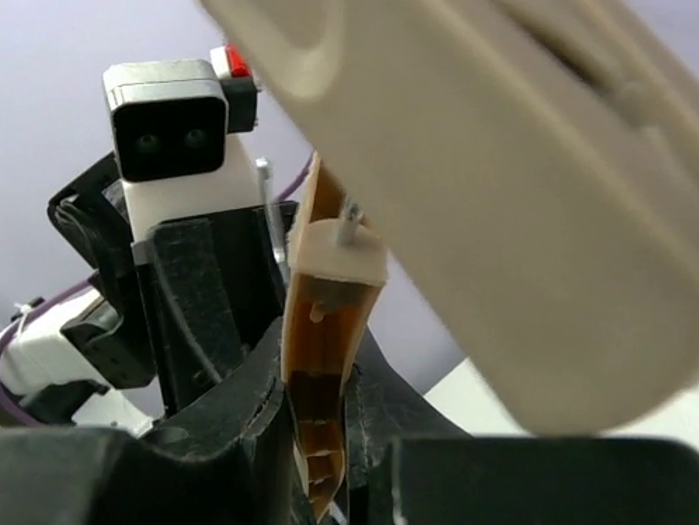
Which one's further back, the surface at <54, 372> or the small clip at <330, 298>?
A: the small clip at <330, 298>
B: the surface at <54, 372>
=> B
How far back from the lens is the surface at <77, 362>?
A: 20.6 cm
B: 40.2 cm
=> B
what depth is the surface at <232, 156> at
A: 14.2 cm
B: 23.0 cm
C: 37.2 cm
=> B
